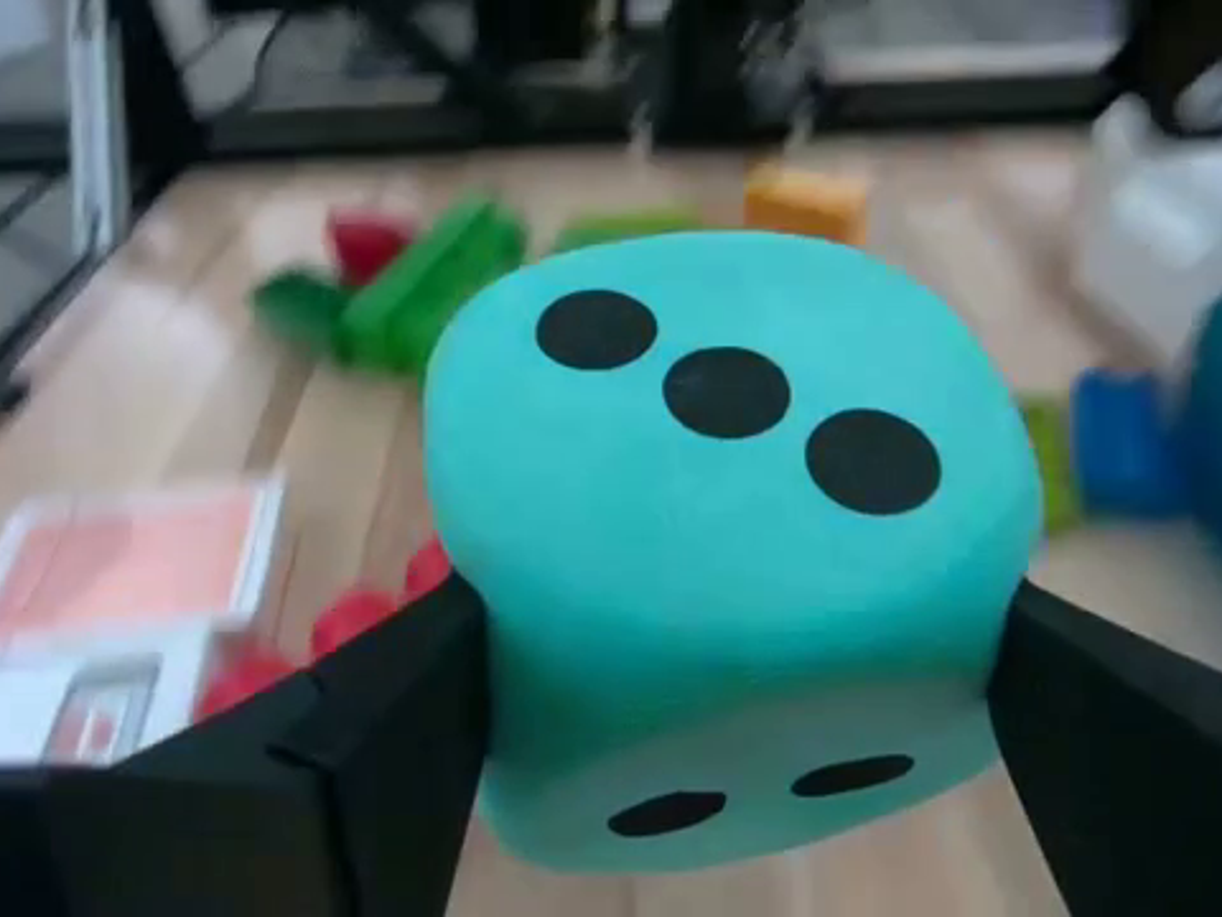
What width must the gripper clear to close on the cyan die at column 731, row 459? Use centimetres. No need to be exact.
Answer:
That'd be about 7 centimetres.
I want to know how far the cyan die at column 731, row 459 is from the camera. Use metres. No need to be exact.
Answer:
The cyan die at column 731, row 459 sits about 0.09 metres away.
